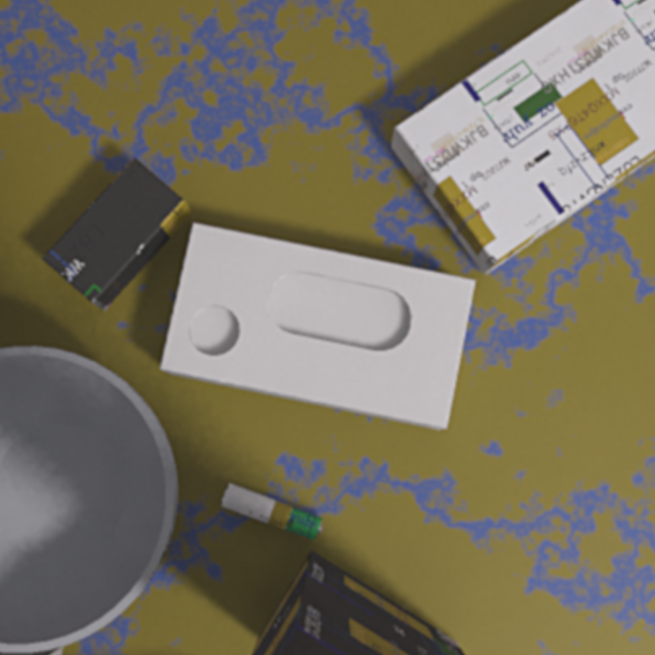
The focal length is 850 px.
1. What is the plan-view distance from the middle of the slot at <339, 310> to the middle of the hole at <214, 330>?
5.4 centimeters.
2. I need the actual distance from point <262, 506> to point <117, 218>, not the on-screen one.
14.1 centimeters.
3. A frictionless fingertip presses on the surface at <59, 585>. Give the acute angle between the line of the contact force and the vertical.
42°.
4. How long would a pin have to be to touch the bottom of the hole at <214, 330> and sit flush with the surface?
0.6 centimeters.
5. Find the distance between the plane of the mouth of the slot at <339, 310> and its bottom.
0.5 centimeters.
